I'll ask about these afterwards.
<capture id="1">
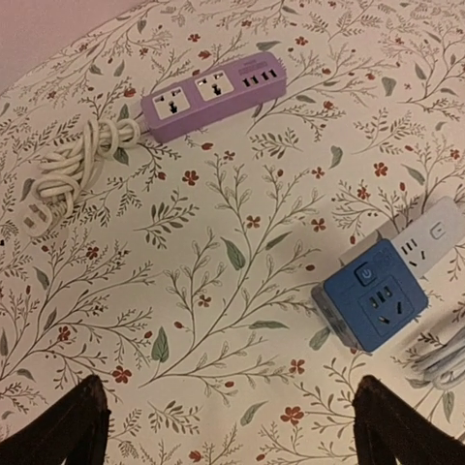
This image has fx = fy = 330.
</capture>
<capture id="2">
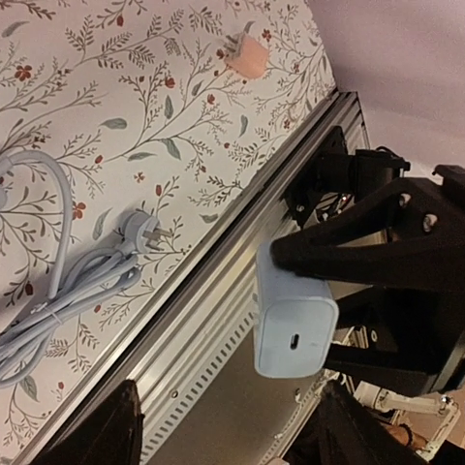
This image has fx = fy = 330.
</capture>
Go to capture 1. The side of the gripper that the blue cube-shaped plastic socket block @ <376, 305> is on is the right.
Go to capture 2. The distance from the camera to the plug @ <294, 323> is 10.7 centimeters.
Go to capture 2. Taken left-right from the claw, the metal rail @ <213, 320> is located 2.1 centimeters left.
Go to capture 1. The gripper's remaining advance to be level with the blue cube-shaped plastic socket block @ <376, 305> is 9.8 centimeters.
